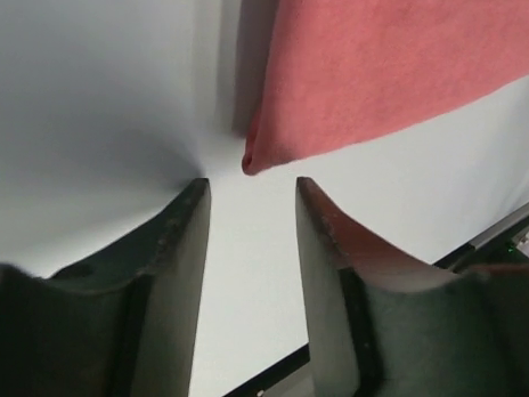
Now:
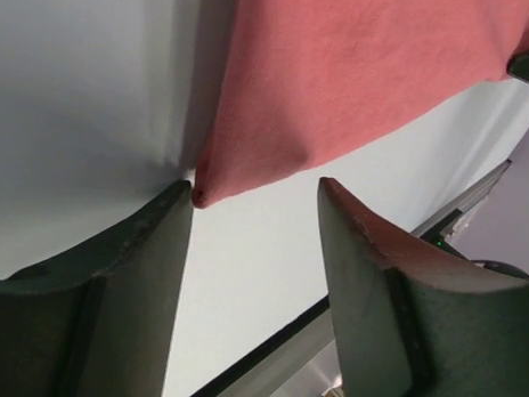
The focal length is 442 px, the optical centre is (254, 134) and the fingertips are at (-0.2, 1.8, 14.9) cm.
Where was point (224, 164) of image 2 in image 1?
[273, 127]
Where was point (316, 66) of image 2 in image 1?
[366, 28]
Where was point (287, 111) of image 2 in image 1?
[337, 75]
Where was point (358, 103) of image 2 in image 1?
[413, 73]
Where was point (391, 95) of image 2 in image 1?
[449, 68]
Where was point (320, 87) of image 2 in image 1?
[371, 51]
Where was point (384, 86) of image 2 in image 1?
[441, 56]
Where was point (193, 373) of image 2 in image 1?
[245, 359]
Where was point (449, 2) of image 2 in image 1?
out of view
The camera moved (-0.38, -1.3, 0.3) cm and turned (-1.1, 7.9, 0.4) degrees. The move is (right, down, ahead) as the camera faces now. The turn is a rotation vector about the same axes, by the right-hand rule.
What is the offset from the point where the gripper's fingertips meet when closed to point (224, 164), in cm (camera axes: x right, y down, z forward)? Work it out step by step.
Same point in image 1: (273, 127)
Lens distortion: small
Without the rotation = (273, 127) rotated by (1.1, -7.9, -0.4) degrees = (212, 119)
Disparity in y = 119 - 164 = -45 px
Pixels from centre = 119 - 134 = -15 px
Depth = (focal length · move down - pixels from centre · move ahead) / disparity = (442 · (-1.3) - (-15) · 0.3) / (-45) = (-574.6 - (-4.5)) / (-45) = -570.1 / (-45) = 12.7 cm
Right of the camera = (x - centre x) · depth / focal length = (224 - 254) · 12.7 / 442 = -0.9 cm
Down from the camera = (y - centre y) · depth / focal length = (164 - 134) · 12.7 / 442 = 0.9 cm
Offset = (right, down, depth) - fingertips = (-0.9, 0.9, 12.7) - (-0.2, 1.8, 14.9) = (-0.7, -0.9, -2.2) cm
Would the fingertips close on that exact spot? no
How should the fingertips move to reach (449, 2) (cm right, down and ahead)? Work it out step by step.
Same point in image 1: out of view, so can't triangulate
Depth ≈ 17.5 cm
Right of the camera = (x - centre x) · depth / focal length = (449 - 254) · 17.5 / 442 = 7.7 cm
Down from the camera = (y - centre y) · depth / focal length = (2 - 134) · 17.5 / 442 = -5.2 cm
Offset = (right, down, depth) - fingertips = (7.7, -5.2, 17.5) - (-0.2, 1.8, 14.9) = (7.9, -7.0, 2.6) cm
Would the fingertips close on that exact spot? no
